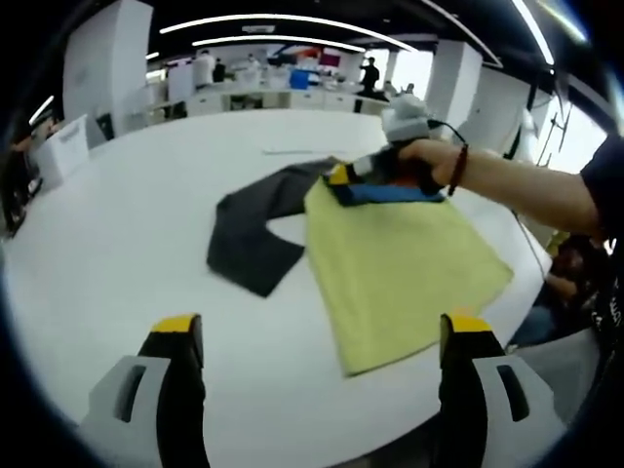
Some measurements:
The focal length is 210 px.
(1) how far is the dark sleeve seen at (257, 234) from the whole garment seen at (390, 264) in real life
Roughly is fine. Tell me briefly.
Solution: It comes to 181 mm.
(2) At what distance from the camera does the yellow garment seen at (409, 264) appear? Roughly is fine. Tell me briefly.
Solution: It's about 264 mm away.
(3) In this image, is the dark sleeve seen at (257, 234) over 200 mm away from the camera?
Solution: yes
